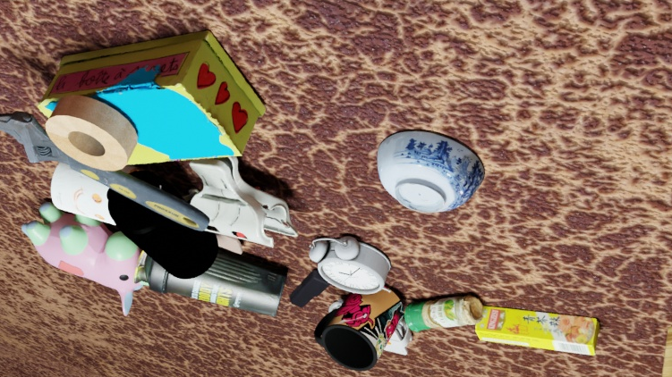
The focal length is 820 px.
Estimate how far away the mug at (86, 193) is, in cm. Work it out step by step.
Edge pixels: (50, 191), (115, 223)
Actual size ≈ 9.8 cm
Apparent size = √((115 − 50)² + (223 − 191)²) = 72 px
Depth = focal length × actual size ÷ apparent size = 820 × 9.8 ÷ 72 = 111.6 cm
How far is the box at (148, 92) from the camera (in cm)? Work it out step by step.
Edge pixels: (40, 112), (254, 90)
Actual size ≈ 23.1 cm
Apparent size = √((254 − 40)² + (112 − 90)²) = 215 px
Depth = focal length × actual size ÷ apparent size = 820 × 23.1 ÷ 215 = 88.1 cm
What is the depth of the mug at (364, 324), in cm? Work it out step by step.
Edge pixels: (389, 288), (337, 362)
Actual size ≈ 12.8 cm
Apparent size = √((389 − 337)² + (362 − 288)²) = 90 px
Depth = focal length × actual size ÷ apparent size = 820 × 12.8 ÷ 90 = 116.6 cm
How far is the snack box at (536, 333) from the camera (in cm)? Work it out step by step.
Edge pixels: (477, 322), (597, 337)
Actual size ≈ 15.6 cm
Apparent size = √((597 − 477)² + (337 − 322)²) = 121 px
Depth = focal length × actual size ÷ apparent size = 820 × 15.6 ÷ 121 = 105.7 cm
